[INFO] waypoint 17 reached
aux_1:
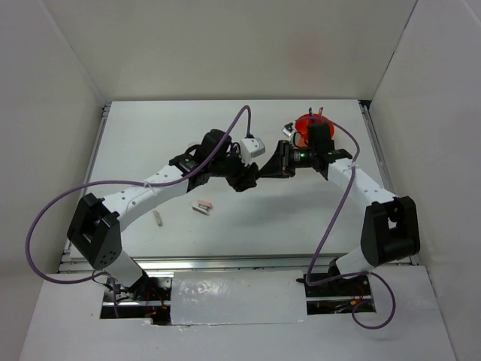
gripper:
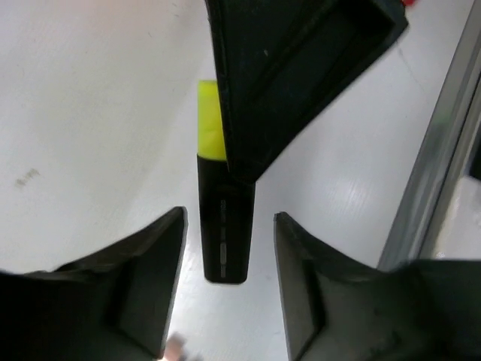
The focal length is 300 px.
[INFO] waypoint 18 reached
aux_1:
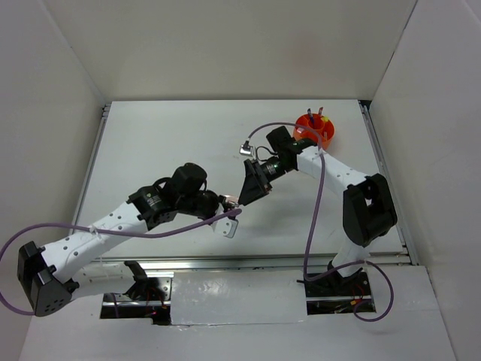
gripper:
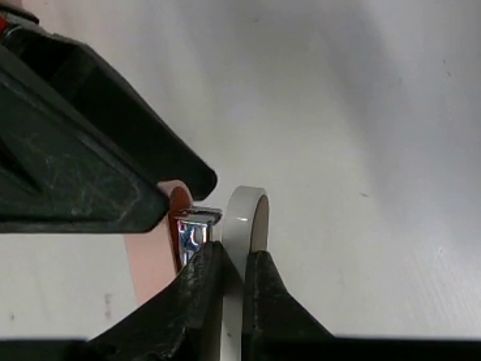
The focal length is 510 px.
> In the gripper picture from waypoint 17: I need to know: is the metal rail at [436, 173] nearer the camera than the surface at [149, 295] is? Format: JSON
{"answer": false}
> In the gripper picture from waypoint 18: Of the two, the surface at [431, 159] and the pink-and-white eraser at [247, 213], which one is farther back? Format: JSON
{"answer": "surface at [431, 159]"}
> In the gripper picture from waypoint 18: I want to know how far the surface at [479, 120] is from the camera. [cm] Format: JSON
{"answer_cm": 28.5}
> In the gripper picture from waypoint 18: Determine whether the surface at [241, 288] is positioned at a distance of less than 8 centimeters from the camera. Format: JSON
{"answer": false}
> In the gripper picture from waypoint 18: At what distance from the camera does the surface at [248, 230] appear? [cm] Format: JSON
{"answer_cm": 13.9}
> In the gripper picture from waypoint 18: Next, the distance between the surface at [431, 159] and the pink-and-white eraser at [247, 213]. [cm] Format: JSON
{"answer_cm": 19.6}
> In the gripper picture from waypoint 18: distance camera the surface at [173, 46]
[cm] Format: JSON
{"answer_cm": 41.4}
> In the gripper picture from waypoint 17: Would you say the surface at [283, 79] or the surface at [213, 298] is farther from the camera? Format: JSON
{"answer": "surface at [213, 298]"}
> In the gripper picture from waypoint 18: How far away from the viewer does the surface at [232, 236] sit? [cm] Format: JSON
{"answer_cm": 14.0}
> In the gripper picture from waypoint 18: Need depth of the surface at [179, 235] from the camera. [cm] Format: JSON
{"answer_cm": 15.5}
